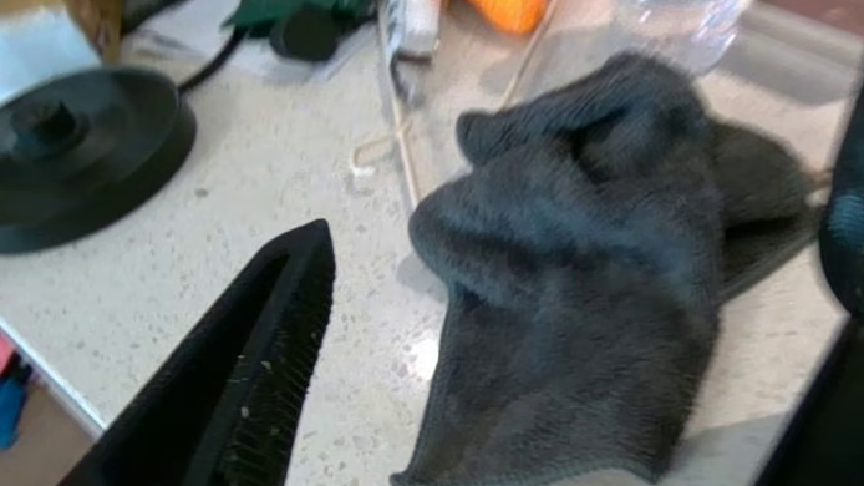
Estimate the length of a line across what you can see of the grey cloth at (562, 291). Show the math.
Actual size ≈ 13.0 cm
Endpoints: (415, 210), (706, 372)
Apparent size = √((706 - 415)² + (372 - 210)²) = 333 px
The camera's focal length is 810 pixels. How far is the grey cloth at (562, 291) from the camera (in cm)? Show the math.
Depth = focal length · actual size / apparent size = 810 · 13.0 / 333 = 31.6 cm
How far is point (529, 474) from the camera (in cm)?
25.7
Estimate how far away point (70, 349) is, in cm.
34.3
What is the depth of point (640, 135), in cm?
29.5
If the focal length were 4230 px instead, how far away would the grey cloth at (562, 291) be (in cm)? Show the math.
Depth = focal length · actual size / apparent size = 4230 · 13.0 / 333 = 165.1 cm
